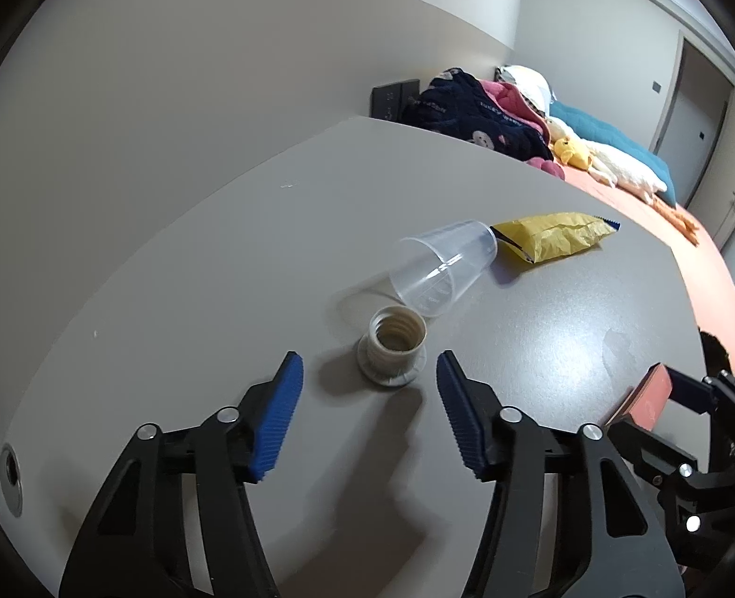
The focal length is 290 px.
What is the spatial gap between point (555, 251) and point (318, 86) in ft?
1.006

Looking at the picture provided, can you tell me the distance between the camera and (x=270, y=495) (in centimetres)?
9.8

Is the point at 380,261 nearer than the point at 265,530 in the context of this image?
No

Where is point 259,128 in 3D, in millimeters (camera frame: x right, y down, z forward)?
(-108, -169, 240)

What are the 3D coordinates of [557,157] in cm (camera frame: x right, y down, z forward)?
(89.2, -66.0, 103.3)

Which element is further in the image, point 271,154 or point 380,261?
point 271,154

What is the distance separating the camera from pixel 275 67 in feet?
0.678

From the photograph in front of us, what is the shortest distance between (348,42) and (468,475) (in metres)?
0.439

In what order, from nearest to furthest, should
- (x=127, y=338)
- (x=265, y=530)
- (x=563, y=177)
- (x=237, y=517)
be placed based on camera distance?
(x=237, y=517)
(x=265, y=530)
(x=127, y=338)
(x=563, y=177)

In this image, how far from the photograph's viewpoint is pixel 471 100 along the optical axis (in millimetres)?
406

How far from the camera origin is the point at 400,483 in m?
0.104

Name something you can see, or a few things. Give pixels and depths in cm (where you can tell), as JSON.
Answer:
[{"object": "clear plastic cup", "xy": [441, 274]}, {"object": "yellow snack wrapper", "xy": [556, 234], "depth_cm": 17.8}, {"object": "small white threaded socket cap", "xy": [392, 351]}, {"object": "round metal grommet", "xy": [11, 471]}]

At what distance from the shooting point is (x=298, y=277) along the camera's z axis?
171mm

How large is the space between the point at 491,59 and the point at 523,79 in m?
0.383

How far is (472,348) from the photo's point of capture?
0.144 meters

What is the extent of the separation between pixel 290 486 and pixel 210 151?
0.255 meters

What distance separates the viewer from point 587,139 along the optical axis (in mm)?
1119

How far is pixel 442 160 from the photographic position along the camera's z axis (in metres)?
0.276
